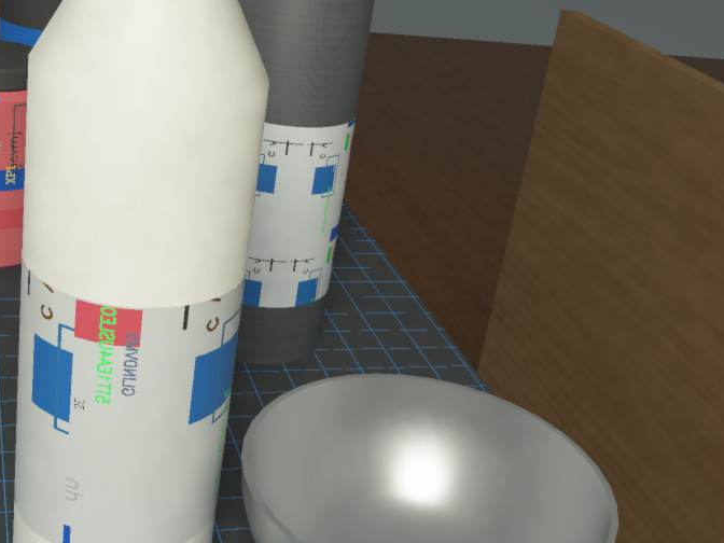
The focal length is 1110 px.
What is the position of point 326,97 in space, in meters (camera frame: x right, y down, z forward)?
(-0.020, -0.098, 0.624)

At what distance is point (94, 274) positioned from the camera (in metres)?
0.395

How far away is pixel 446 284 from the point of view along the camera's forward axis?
114.46 inches

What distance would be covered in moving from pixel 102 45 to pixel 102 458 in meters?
0.160

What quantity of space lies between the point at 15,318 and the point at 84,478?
286 mm

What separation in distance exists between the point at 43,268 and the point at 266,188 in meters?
0.246

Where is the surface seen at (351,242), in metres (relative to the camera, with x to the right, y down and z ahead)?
(-0.008, -0.023, 0.884)

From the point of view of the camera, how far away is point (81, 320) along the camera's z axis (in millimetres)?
404

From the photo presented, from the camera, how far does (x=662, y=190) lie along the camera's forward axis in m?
1.010

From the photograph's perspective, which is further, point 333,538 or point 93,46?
point 333,538

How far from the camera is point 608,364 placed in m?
1.090

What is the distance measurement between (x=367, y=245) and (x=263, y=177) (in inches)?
10.21

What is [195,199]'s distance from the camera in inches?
15.39

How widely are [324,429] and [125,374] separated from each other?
157mm

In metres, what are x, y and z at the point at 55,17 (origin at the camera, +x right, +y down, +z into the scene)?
(-0.108, -0.089, 0.387)

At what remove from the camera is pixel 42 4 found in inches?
29.16

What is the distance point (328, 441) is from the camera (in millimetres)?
548

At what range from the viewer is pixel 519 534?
534mm
